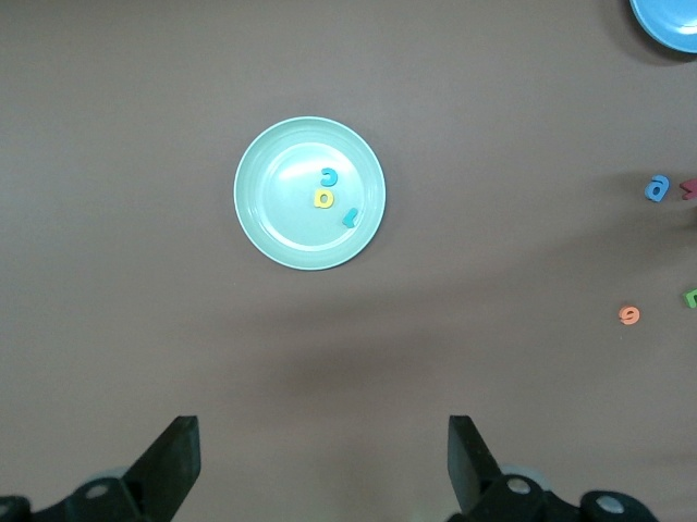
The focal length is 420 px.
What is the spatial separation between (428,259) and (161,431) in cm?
46.4

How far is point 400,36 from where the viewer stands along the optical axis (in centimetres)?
54.3

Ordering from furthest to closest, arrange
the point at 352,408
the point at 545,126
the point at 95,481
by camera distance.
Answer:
the point at 352,408 > the point at 545,126 > the point at 95,481

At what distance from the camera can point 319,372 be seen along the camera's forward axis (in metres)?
0.608

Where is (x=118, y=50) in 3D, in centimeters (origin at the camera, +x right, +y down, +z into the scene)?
(-30.3, -28.0, 54.3)

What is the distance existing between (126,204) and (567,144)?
0.603 meters

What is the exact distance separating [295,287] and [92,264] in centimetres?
28.5

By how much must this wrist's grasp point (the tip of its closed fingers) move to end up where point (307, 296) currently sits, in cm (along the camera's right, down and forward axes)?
(-5.2, -1.9, 42.7)

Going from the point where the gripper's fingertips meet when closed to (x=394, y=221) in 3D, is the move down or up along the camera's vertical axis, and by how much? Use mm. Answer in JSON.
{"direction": "up", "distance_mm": 123}

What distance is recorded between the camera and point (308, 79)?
1.805 ft

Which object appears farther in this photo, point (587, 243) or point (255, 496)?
point (255, 496)

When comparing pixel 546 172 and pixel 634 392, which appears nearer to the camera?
pixel 546 172

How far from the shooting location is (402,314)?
59.6 cm

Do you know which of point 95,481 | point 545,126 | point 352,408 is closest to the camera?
point 95,481

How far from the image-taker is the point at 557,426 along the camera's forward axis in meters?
0.622

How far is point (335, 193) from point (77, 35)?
38.9 centimetres

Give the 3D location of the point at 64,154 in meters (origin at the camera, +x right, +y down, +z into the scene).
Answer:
(-0.385, -0.149, 0.561)

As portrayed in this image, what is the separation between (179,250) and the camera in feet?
1.907

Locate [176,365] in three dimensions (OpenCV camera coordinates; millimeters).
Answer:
(-252, 144, 605)

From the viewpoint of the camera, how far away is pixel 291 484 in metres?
0.633

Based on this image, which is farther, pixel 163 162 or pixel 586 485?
pixel 586 485

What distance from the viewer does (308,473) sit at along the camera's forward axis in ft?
2.069

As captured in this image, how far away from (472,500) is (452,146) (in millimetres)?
509

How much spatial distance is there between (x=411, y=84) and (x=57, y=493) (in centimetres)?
78.7

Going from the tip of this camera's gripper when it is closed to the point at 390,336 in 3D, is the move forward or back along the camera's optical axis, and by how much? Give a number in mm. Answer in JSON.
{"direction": "forward", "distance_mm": 436}

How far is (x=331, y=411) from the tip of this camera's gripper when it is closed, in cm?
47.7

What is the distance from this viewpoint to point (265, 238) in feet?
1.856
